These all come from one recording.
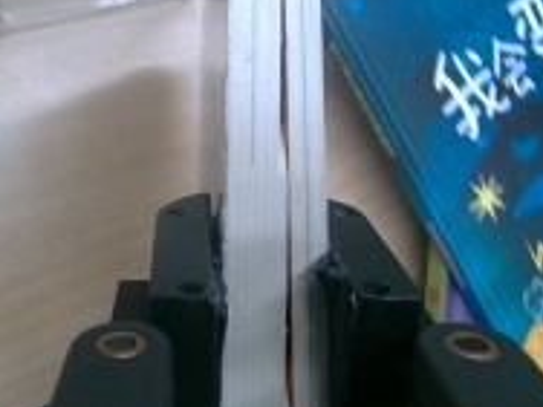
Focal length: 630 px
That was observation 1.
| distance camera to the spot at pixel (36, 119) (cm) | 21.0 |
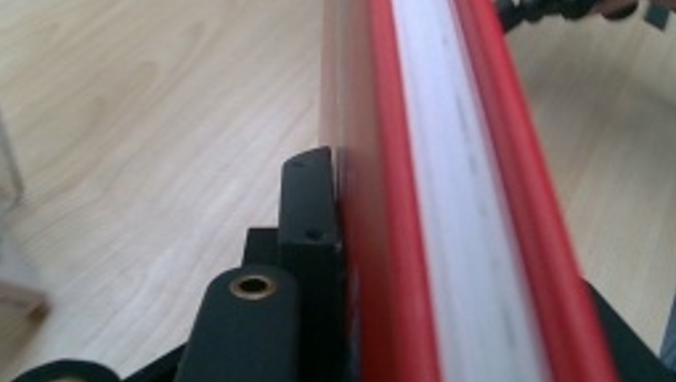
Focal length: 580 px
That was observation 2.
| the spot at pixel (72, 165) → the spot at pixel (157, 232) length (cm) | 6.1 |
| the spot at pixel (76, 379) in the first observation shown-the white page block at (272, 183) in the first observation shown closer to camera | spot at pixel (76, 379) in the first observation shown |
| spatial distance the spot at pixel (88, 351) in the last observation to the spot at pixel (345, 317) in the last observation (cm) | 21.6 |
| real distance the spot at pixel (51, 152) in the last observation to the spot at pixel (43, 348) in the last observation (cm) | 10.9 |
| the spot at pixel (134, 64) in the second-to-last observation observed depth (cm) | 22.8 |
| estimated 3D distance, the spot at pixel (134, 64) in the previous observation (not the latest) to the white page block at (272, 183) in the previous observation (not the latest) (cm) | 14.9 |
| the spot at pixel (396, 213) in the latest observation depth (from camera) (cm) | 6.5 |
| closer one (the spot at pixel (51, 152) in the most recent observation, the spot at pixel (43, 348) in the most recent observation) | spot at pixel (43, 348) in the most recent observation |
